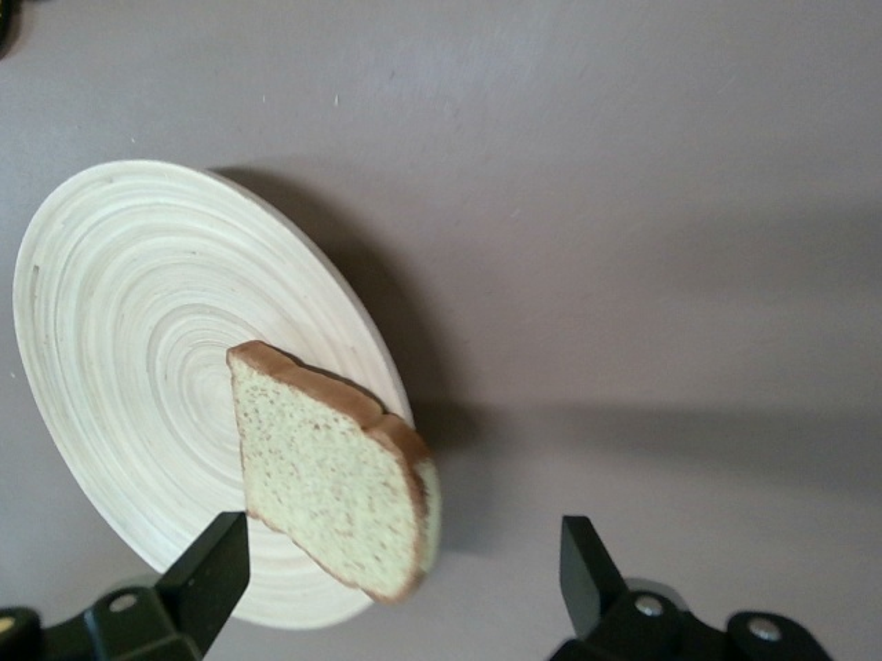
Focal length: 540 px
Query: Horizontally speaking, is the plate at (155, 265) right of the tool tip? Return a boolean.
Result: false
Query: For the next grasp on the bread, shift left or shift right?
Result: left
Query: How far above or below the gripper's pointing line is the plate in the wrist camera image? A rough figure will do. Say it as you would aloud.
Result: up eight centimetres
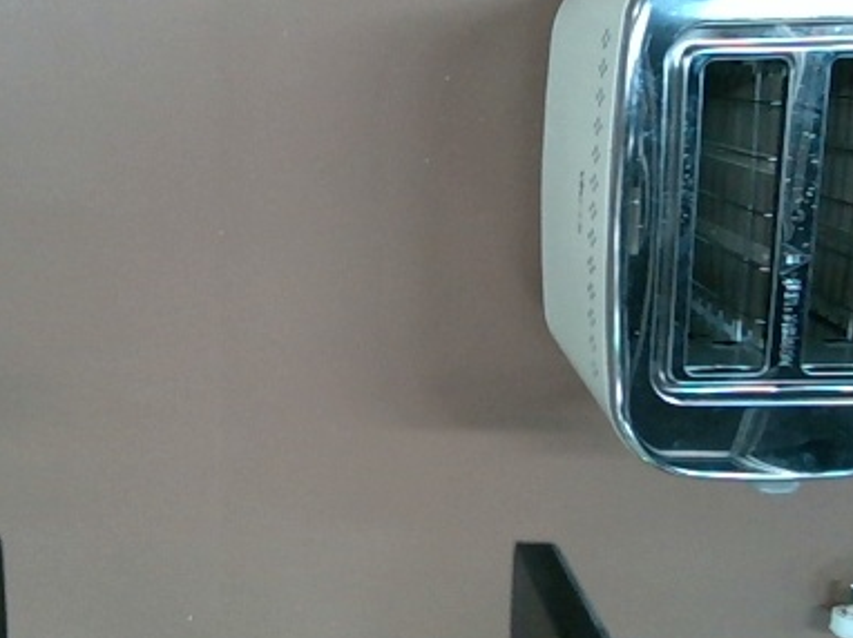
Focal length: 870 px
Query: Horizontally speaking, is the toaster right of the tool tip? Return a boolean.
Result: true
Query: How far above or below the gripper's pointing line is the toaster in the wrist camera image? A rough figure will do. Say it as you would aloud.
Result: up seven centimetres
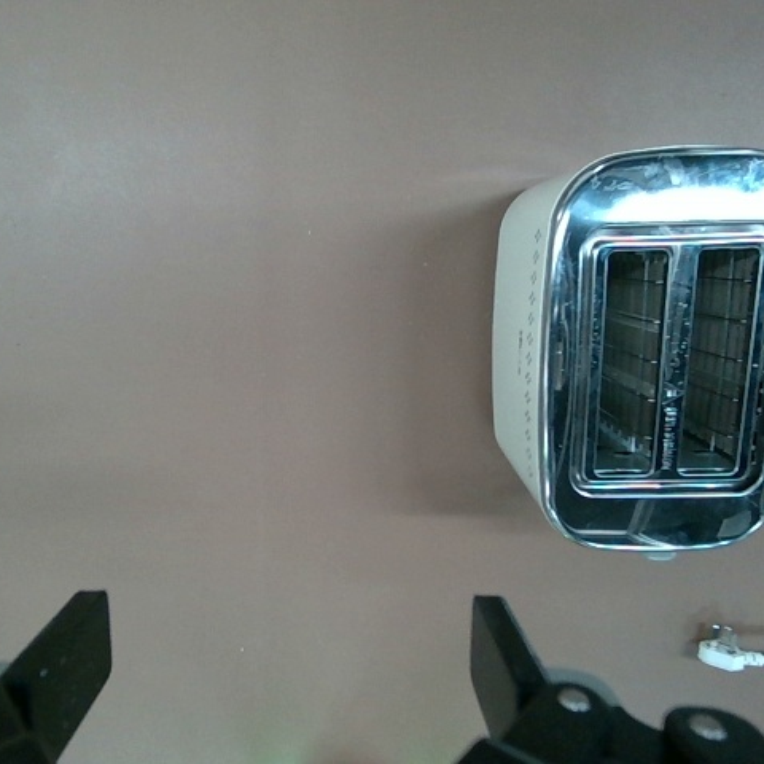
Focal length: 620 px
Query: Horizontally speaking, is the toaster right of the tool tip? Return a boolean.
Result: true
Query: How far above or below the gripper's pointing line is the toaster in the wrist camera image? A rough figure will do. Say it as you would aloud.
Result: up eight centimetres
